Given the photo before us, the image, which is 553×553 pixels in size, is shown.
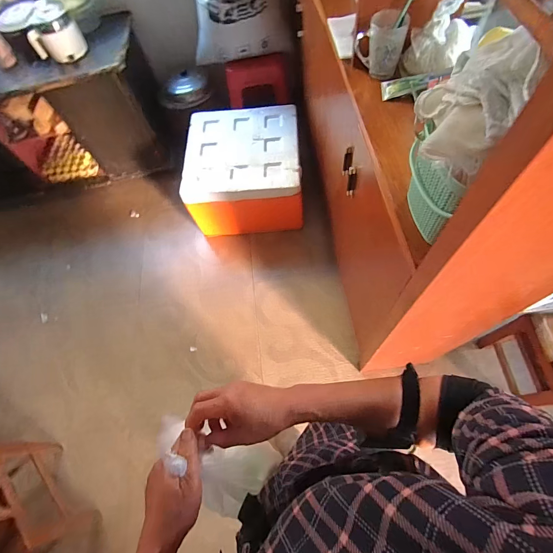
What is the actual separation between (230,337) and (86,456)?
2.396ft

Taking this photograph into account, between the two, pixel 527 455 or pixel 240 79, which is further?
pixel 240 79

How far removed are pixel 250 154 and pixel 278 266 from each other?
55.1cm

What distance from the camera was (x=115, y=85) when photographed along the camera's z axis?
4.623 ft

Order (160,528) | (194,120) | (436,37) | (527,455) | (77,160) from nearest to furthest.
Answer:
(527,455) → (160,528) → (436,37) → (194,120) → (77,160)

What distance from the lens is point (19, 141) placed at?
1.641 meters

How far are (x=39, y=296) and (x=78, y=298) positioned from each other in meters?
0.223

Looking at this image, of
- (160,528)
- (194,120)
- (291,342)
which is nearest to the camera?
(160,528)

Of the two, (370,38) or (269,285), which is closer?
(370,38)

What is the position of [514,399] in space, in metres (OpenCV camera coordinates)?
(0.247, 0.128, 0.323)

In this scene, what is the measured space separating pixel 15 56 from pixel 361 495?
6.713 feet

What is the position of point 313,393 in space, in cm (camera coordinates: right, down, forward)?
(4.5, 14.2, 37.9)

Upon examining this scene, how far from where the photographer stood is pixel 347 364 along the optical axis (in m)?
1.349

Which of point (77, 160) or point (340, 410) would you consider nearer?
point (340, 410)

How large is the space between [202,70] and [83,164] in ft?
2.768

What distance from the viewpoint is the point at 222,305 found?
5.118 ft

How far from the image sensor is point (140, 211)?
5.935 feet

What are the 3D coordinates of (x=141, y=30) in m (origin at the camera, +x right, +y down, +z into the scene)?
(-0.652, -1.188, 1.557)

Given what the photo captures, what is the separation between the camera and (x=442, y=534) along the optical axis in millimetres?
181

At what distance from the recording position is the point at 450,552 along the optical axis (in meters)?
0.176

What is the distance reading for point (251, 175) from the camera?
141.1cm

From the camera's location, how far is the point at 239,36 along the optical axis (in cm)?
138.8

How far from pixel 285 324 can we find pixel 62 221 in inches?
56.09
